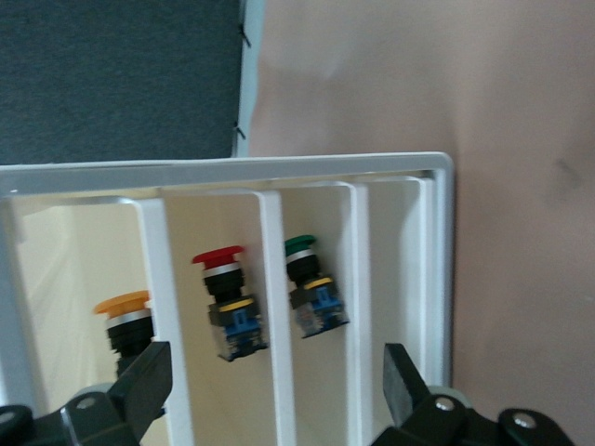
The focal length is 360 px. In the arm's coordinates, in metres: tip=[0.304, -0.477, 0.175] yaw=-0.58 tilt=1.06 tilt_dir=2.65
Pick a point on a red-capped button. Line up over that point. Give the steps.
Red-capped button: pixel (225, 297)
Where the gripper would land: (509, 289)
Gap right in the image ≈ -0.100 m
Gap up in the image ≈ -0.001 m
Image right, in the arm's axes = (cos(yaw), sin(yaw)) = (cos(-0.58), sin(-0.58)) = (0.836, -0.548)
Image up, in the arm's axes = (-sin(yaw), cos(yaw)) = (0.548, 0.836)
Move = gap right × image right + gap up × image up = -0.100 × (0.836, -0.548) + (-0.001) × (0.548, 0.836) = (-0.084, 0.054) m
New position = tip + move = (0.304, -0.477) + (-0.084, 0.054) = (0.220, -0.423) m
Distance to move = √((-0.084)² + 0.054²) = 0.100 m
Lined up before the move (within 0.02 m)? 0.100 ≥ 0.02, so no
